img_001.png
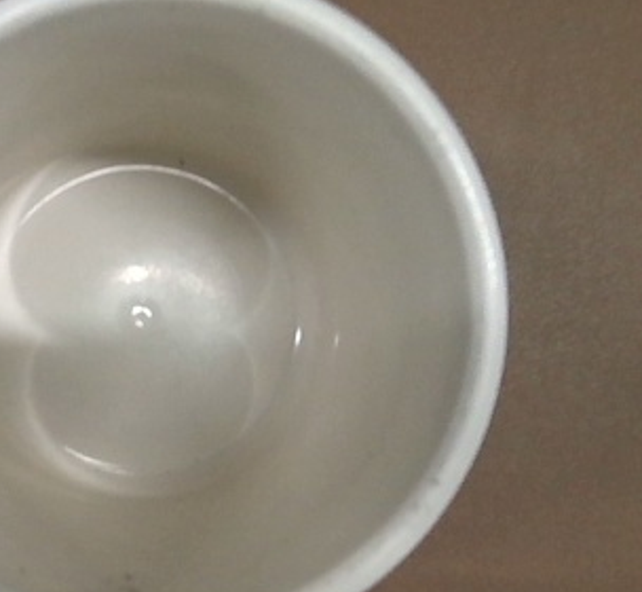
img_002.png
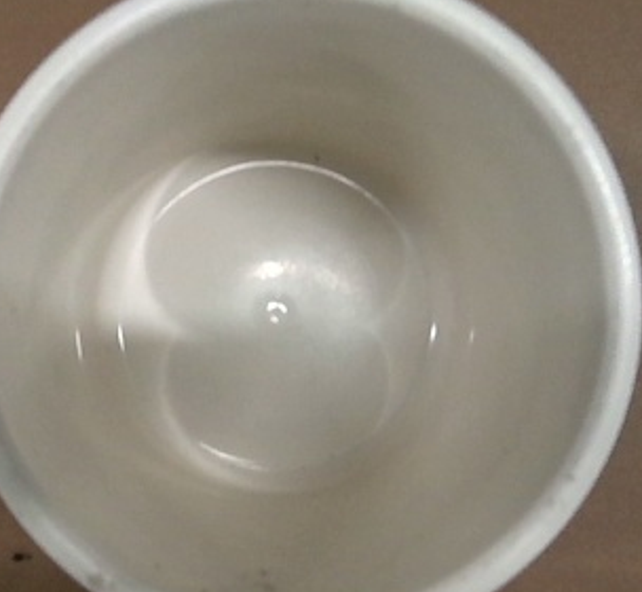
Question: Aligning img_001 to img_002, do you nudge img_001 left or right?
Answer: right

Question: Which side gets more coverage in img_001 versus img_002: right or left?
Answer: right

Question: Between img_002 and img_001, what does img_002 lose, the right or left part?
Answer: right

